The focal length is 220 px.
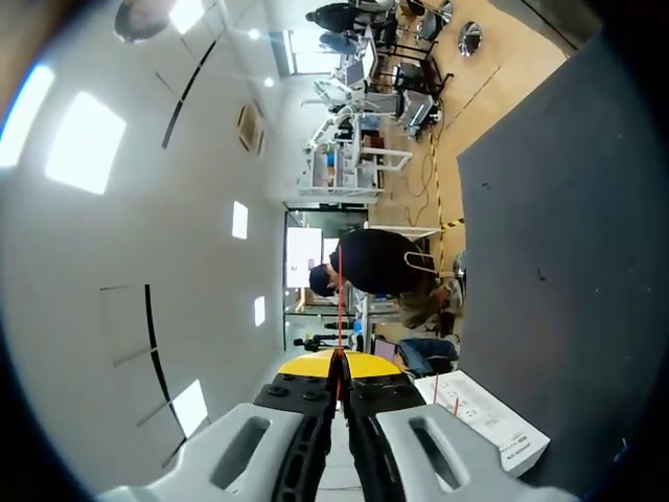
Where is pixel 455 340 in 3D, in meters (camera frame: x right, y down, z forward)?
(0.935, 0.683, 1.520)

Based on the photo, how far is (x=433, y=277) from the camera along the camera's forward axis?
139.1cm

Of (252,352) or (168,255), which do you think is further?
(252,352)

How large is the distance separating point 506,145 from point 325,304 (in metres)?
5.962

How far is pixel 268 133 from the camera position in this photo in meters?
4.177

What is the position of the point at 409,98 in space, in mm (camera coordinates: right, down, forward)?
(678, -1538, 1677)

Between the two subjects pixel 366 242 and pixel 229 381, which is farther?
pixel 229 381

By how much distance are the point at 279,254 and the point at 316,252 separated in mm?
3823

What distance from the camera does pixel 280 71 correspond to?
3.941 meters

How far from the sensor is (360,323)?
1.881m

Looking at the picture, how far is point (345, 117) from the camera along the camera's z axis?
2.137m

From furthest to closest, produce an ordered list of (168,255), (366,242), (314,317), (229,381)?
(314,317) → (229,381) → (168,255) → (366,242)

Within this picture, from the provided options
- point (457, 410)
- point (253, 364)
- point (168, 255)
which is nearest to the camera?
point (457, 410)

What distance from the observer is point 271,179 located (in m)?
4.468

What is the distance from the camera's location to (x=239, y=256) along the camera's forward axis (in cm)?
354.2

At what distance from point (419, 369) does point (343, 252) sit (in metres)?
0.848

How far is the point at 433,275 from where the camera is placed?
1.393 m

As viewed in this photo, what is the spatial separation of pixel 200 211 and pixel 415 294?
2.492 metres

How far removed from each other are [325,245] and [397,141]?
7.242ft

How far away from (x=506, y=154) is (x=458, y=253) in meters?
1.549

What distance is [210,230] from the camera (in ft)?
8.397

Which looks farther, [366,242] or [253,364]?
[253,364]

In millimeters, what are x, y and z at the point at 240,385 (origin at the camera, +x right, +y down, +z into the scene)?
(-1808, 2359, 3228)
